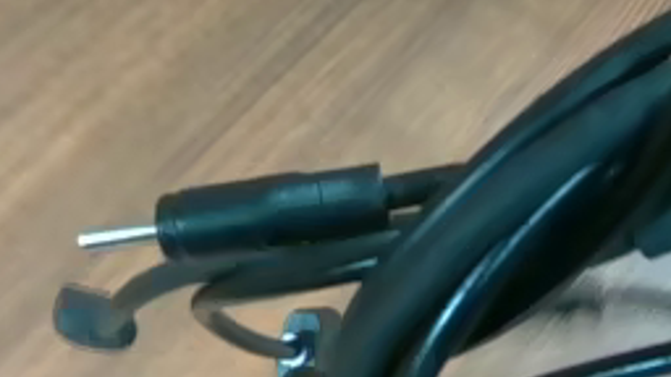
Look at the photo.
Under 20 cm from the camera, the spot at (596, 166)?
yes
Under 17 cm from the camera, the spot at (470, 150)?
no
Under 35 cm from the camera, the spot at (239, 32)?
no
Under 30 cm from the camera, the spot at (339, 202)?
yes
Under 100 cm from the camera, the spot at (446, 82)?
yes
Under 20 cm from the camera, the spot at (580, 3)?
no
